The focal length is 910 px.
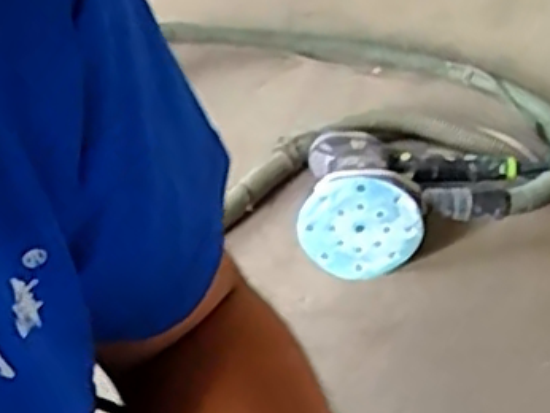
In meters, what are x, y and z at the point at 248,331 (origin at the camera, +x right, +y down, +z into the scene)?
(-0.011, 0.054, 0.396)

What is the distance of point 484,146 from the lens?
118.5cm

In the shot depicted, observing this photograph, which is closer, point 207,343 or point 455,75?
point 207,343

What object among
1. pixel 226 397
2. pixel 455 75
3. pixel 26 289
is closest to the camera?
pixel 26 289

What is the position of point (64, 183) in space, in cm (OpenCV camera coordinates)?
(-6.1, -0.7, 27.1)

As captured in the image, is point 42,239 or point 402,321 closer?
point 42,239

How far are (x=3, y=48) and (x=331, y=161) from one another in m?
0.931

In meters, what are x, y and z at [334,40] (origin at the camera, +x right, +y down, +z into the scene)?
(0.091, -0.251, 1.384)

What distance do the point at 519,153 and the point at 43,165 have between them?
3.314 ft

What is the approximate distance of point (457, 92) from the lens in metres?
1.326

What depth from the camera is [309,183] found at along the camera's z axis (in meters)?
1.188

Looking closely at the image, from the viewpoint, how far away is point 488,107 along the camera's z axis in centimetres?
128.9

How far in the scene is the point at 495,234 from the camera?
119.5cm

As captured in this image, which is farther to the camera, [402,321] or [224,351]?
[402,321]

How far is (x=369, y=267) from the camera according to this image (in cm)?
111.2

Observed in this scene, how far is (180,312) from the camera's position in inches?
14.49

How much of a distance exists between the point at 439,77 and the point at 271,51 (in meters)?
0.264

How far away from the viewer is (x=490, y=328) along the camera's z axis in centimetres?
112.0

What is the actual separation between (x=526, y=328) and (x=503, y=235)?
5.54 inches

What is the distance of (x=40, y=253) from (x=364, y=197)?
2.634ft

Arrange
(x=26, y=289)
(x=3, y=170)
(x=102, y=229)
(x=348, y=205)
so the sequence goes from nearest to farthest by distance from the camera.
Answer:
(x=3, y=170), (x=26, y=289), (x=102, y=229), (x=348, y=205)

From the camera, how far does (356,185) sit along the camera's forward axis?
104.8 cm

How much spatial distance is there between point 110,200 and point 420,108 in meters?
1.047
